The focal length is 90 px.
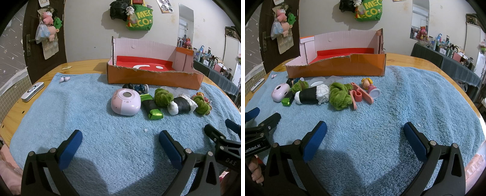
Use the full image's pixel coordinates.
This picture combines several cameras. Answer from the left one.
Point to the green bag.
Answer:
(140,16)

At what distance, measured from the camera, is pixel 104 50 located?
1.167 m

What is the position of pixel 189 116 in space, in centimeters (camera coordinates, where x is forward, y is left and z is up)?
(13.4, -12.5, -2.1)

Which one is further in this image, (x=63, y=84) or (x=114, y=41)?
(x=114, y=41)

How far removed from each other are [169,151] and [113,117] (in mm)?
89

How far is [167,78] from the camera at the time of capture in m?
0.188

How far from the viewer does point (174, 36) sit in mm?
899

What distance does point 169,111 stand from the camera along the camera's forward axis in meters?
0.134

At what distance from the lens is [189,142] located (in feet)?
0.314

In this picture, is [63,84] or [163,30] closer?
[63,84]

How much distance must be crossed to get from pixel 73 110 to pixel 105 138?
0.077 meters

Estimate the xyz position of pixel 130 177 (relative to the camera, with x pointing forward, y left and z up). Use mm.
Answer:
(72, -10, -73)

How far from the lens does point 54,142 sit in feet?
0.309

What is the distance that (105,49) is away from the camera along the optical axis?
1156 mm

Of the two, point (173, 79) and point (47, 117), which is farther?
point (173, 79)

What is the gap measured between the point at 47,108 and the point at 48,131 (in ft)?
0.208

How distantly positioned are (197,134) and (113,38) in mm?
302

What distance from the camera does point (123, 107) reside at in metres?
0.126
